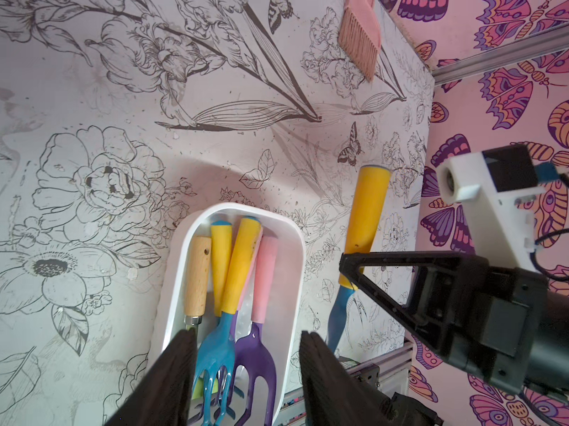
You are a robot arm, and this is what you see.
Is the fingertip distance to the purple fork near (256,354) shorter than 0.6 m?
yes
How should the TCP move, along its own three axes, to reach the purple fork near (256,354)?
right 0.008 m, down 0.192 m and forward 0.123 m
